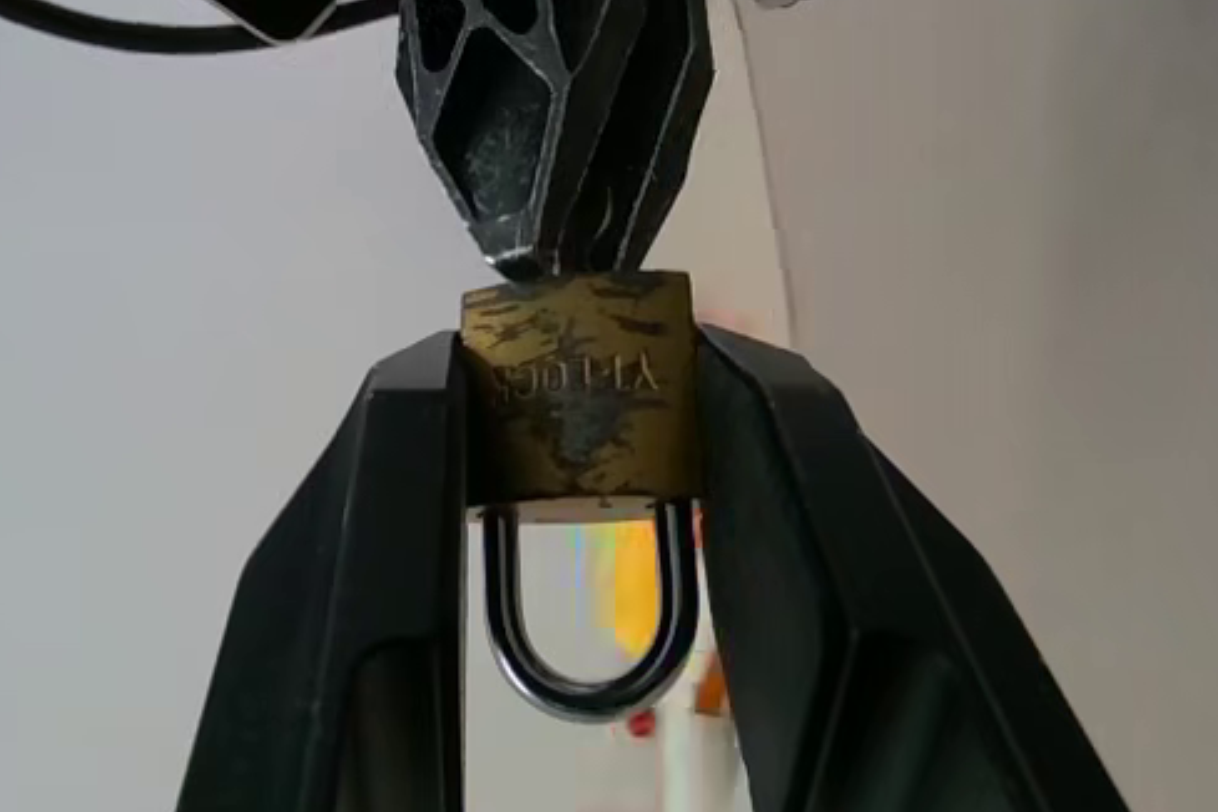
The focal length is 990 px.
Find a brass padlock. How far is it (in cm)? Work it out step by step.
Pixel: (576, 407)
Edges: (576, 276), (583, 498)
Size in pixels = √((583 − 576)² + (498 − 276)²) = 222 px
True size ≈ 2.1 cm
Depth = focal length × true size ÷ size in pixels = 990 × 2.1 ÷ 222 = 9.4 cm
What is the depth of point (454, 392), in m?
0.085
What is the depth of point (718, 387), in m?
0.089
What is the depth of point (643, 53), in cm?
10.9
